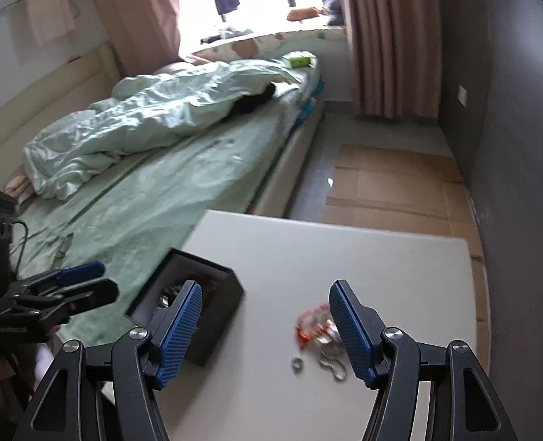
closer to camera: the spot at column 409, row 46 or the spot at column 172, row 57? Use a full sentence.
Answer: In the depth comparison of the spot at column 409, row 46 and the spot at column 172, row 57, the closer one is the spot at column 409, row 46.
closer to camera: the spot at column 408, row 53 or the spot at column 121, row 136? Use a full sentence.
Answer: In the depth comparison of the spot at column 408, row 53 and the spot at column 121, row 136, the closer one is the spot at column 121, row 136.
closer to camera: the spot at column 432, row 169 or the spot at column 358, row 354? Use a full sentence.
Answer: In the depth comparison of the spot at column 432, row 169 and the spot at column 358, row 354, the closer one is the spot at column 358, row 354.
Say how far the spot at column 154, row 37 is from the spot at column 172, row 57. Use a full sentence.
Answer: In the real scene, the spot at column 154, row 37 and the spot at column 172, row 57 are separated by 269 millimeters, point to point.
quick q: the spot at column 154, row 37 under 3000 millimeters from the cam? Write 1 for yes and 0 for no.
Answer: 1
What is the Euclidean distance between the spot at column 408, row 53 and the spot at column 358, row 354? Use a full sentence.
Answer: The distance from the spot at column 408, row 53 to the spot at column 358, row 354 is 1603 millimeters.
